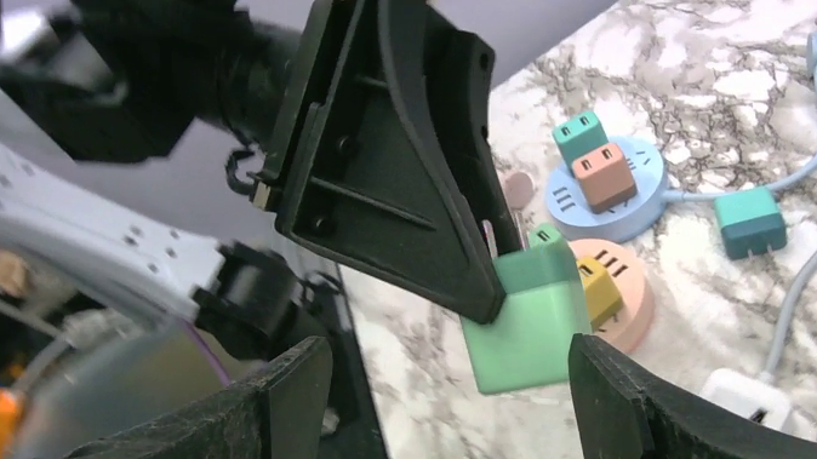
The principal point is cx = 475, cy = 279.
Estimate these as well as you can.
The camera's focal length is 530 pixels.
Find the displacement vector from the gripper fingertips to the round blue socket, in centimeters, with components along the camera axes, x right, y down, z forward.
(13.3, -6.7, 28.8)

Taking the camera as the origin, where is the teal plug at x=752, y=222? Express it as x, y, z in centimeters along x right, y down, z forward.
(20.0, -4.2, 37.8)

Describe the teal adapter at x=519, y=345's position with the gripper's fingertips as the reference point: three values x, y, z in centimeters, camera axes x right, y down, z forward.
(2.1, 0.3, 2.3)

